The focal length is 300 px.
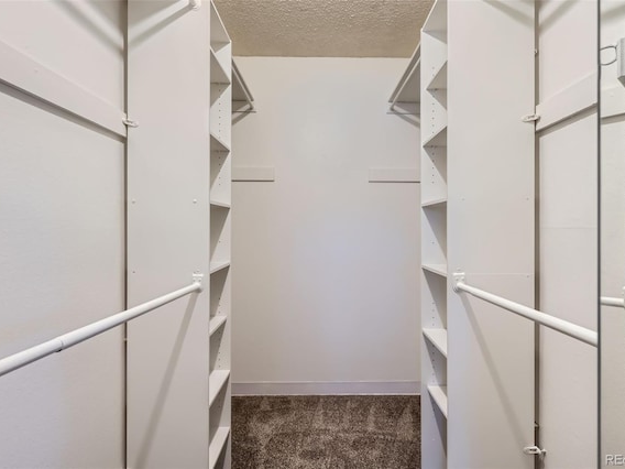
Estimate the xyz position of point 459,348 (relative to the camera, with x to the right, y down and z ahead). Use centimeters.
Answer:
(59, 46, 117)

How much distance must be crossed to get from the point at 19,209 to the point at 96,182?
308mm

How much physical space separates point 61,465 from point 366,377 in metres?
1.69

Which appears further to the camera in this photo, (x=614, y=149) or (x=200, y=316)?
(x=200, y=316)

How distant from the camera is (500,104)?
1.18 meters

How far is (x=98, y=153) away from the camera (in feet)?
3.65

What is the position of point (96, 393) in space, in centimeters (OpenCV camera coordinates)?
(-76, 56, 109)

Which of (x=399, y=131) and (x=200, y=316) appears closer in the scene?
(x=200, y=316)

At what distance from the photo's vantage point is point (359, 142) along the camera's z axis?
2150 mm

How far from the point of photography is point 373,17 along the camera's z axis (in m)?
1.73

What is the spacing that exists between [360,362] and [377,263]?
2.36ft

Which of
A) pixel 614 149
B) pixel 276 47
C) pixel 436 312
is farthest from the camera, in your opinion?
pixel 276 47

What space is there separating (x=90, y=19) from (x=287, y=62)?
132 centimetres

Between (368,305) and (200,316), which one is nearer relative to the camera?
(200,316)

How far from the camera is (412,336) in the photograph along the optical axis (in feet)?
6.97

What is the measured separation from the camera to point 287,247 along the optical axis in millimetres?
2168

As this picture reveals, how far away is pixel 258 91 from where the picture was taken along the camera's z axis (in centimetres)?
217

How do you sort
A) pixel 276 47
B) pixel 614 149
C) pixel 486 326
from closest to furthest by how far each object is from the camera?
pixel 614 149 → pixel 486 326 → pixel 276 47

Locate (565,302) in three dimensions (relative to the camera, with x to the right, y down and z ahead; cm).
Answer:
(92, 25, 105)

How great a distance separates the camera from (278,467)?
1.54m

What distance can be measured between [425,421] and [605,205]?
4.15 ft

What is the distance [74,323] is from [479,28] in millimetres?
1828

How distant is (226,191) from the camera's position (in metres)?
1.53
